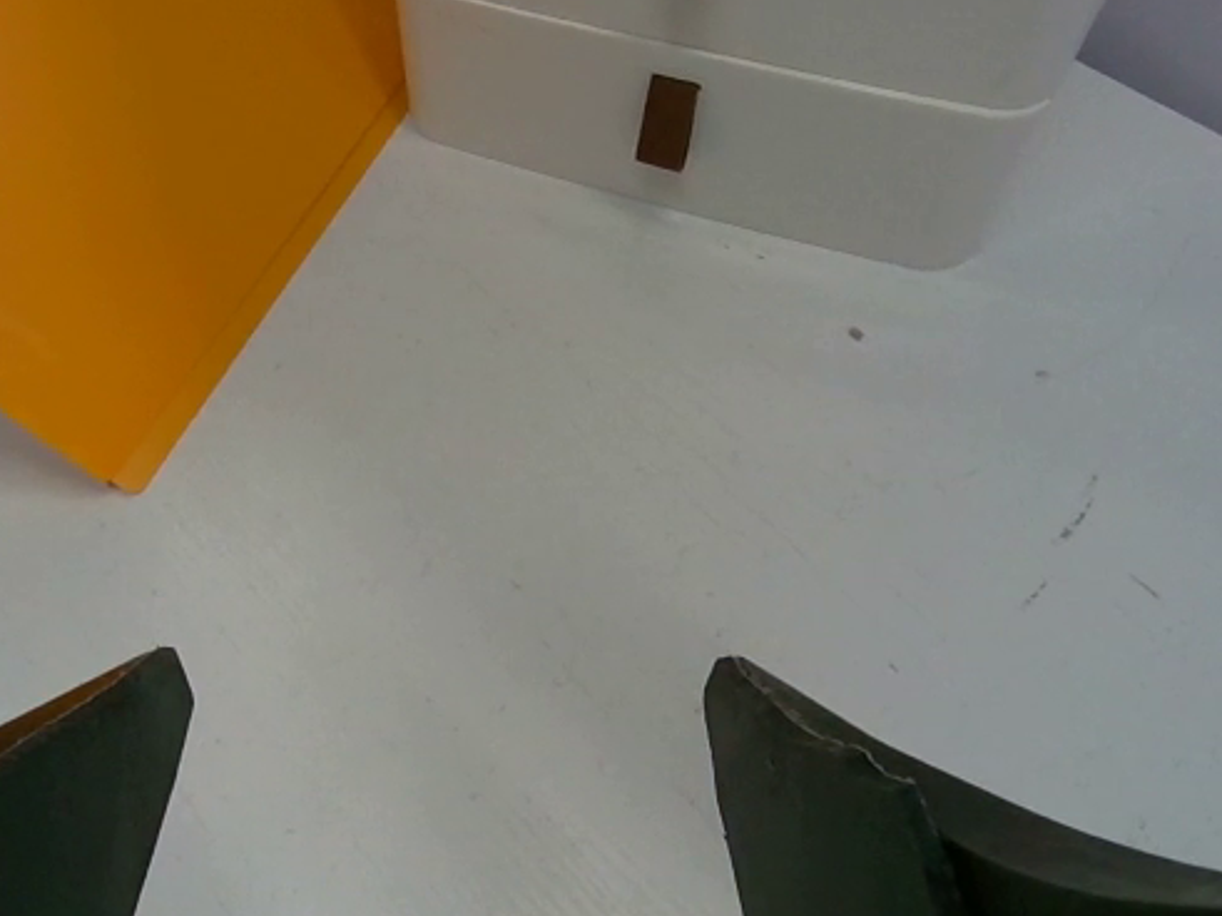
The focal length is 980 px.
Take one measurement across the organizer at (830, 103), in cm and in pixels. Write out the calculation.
Physical size ≈ 26.3 cm
Edge pixels: (414, 114), (1041, 114)
Size in the image = 1041 − 414 = 627 px
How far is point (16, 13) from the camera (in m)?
0.355
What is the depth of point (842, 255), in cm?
42.1
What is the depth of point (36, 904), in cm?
10.2
